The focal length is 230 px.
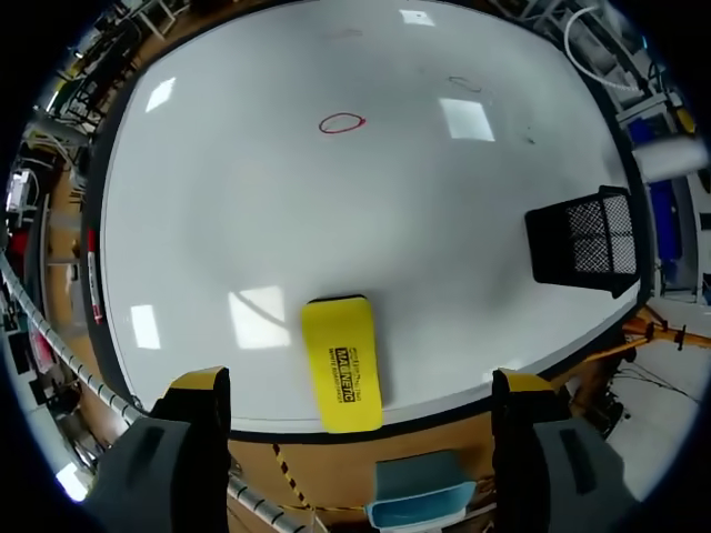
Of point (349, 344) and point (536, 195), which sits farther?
point (536, 195)

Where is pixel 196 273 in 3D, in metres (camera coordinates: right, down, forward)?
(-0.150, 0.002, 0.175)

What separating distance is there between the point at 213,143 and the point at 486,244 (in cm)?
27.5

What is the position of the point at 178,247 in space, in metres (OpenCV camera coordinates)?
(-0.176, -0.024, 0.174)

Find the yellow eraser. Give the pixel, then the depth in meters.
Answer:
(341, 362), 0.154 meters

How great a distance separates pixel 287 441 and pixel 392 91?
36.5 centimetres

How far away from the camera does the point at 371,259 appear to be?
180 millimetres

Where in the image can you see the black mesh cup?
(583, 250)

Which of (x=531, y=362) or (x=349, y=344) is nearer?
(x=349, y=344)

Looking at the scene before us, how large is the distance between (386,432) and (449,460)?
112mm

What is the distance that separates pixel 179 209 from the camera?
0.568 feet

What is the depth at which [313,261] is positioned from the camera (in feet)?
0.586

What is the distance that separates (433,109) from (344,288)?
188 mm

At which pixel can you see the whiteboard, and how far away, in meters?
[334,222], 0.179 meters

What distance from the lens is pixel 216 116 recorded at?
172 millimetres

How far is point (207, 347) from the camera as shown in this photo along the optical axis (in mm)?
177

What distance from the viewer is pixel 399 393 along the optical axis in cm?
18.3

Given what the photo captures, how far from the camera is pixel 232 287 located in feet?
0.580

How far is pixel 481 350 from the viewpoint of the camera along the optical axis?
0.606 ft

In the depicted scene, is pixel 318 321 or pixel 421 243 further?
pixel 421 243
